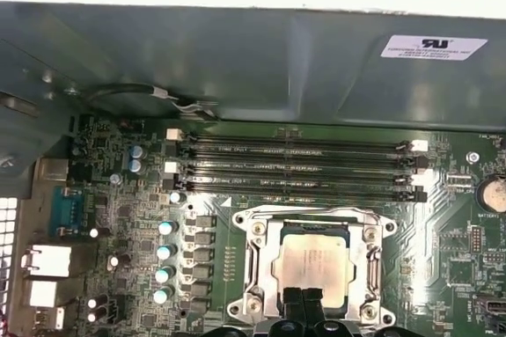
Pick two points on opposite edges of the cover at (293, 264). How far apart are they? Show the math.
True size ~ 8.2 cm
Edge pixels: (245, 262), (380, 270)
Apparent size = sqrt((380 - 245)**2 + (270 - 262)**2) = 135 px
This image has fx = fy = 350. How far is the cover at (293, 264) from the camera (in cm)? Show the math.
Depth = focal length * true size / apparent size = 350 * 8.2 / 135 = 21.3 cm
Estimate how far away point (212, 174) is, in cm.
22.2
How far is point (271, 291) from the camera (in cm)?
21.1
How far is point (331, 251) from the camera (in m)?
0.210
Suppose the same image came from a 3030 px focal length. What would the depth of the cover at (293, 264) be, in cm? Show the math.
Depth = focal length * true size / apparent size = 3030 * 8.2 / 135 = 184.0 cm
